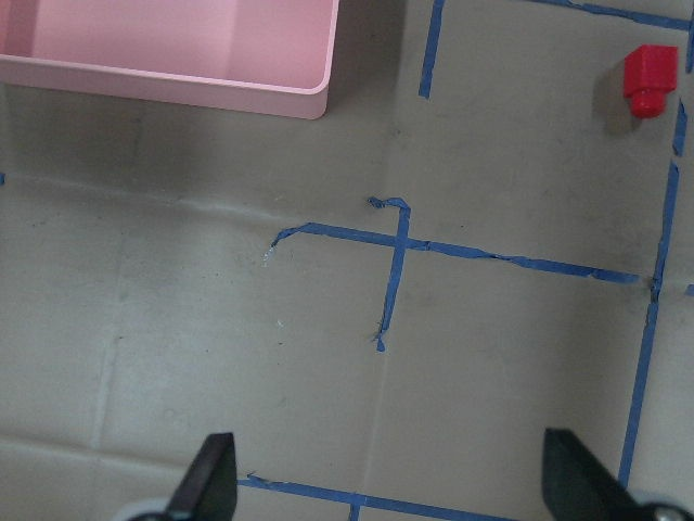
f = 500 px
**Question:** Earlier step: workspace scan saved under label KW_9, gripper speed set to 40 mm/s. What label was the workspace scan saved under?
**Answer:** KW_9

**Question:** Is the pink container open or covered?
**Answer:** It is open at the top.

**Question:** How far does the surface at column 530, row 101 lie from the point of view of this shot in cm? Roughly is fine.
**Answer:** 46

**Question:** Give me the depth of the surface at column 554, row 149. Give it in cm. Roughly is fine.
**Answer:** 46

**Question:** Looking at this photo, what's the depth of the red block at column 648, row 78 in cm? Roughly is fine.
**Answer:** 43

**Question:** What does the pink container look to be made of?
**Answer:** It looks like it is made of plastic.

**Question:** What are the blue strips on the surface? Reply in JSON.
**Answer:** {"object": "tape"}

